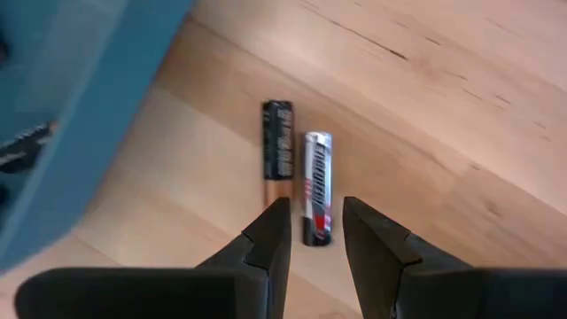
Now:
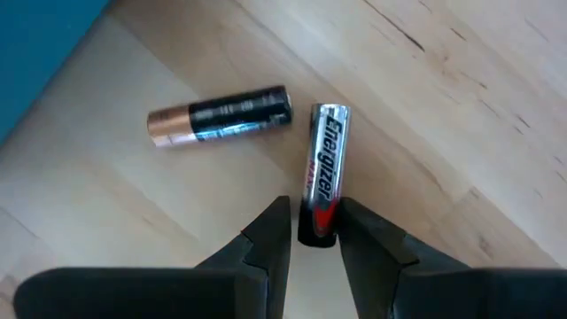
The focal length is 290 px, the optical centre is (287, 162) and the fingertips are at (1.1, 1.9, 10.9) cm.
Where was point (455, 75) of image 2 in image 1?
[438, 74]
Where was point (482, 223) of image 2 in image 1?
[487, 190]
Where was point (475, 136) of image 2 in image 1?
[465, 120]
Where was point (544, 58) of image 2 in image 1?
[513, 47]
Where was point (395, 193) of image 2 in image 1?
[404, 176]
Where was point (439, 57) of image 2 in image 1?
[421, 62]
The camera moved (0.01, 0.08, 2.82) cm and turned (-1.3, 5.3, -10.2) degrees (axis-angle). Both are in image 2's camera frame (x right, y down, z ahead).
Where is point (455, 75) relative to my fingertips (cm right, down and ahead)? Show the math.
Match in image 1: (438, 74)
Lens distortion: small
Without the rotation = (438, 74) rotated by (1.3, -5.3, 10.2) degrees = (419, 96)
Disparity in x = 419 - 455 = -36 px
Pixels from centre = 419 - 287 = 132 px
Depth = (focal length * move right - pixels from centre * move ahead) / disparity = (290 * 0.01 - 132 * 2.82) / (-36) = (2.9 - 372.24) / (-36) = -369.34 / (-36) = 10.3 cm
Right of the camera = (x - centre x) * depth / focal length = (455 - 287) * 10.3 / 290 = 6.0 cm
Down from the camera = (y - centre y) * depth / focal length = (75 - 162) * 10.3 / 290 = -3.1 cm
Offset = (right, down, depth) - fingertips = (6.0, -3.1, 10.3) - (1.1, 1.9, 10.9) = (4.9, -5.0, -0.6) cm
Would closing now pinch that exact spot? no
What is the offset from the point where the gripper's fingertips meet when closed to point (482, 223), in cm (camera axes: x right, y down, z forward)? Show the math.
Match in image 1: (487, 190)
Lens distortion: small
Without the rotation = (487, 190) rotated by (1.3, -5.3, 10.2) degrees = (442, 213)
Disparity in x = 442 - 482 = -40 px
Pixels from centre = 442 - 287 = 155 px
Depth = (focal length * move right - pixels from centre * move ahead) / disparity = (290 * 0.01 - 155 * 2.82) / (-40) = (2.9 - 437.1) / (-40) = -434.2 / (-40) = 10.9 cm
Right of the camera = (x - centre x) * depth / focal length = (482 - 287) * 10.9 / 290 = 7.3 cm
Down from the camera = (y - centre y) * depth / focal length = (223 - 162) * 10.9 / 290 = 2.3 cm
Offset = (right, down, depth) - fingertips = (7.3, 2.3, 10.9) - (1.1, 1.9, 10.9) = (6.2, 0.4, 0.0) cm
Would closing now pinch that exact spot? no
